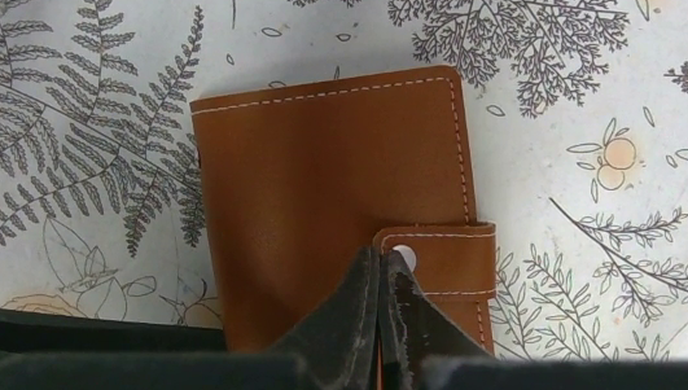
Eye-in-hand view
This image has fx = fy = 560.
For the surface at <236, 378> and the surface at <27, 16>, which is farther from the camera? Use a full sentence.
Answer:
Between the surface at <27, 16> and the surface at <236, 378>, the one that lies farther from the camera is the surface at <27, 16>.
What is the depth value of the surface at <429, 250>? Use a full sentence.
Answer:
Measured from the camera, the surface at <429, 250> is 158 millimeters away.
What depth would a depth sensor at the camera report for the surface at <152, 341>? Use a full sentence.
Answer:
The range from the camera to the surface at <152, 341> is 170 millimeters.
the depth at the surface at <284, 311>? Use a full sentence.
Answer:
In camera coordinates, the surface at <284, 311> has a depth of 165 millimeters.
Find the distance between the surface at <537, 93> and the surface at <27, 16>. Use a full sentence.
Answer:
The distance from the surface at <537, 93> to the surface at <27, 16> is 153 millimeters.
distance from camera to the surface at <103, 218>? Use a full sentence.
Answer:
From the viewpoint of this photo, the surface at <103, 218> is 179 millimeters away.
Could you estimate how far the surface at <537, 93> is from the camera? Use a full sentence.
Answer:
The surface at <537, 93> sits 165 millimeters from the camera.
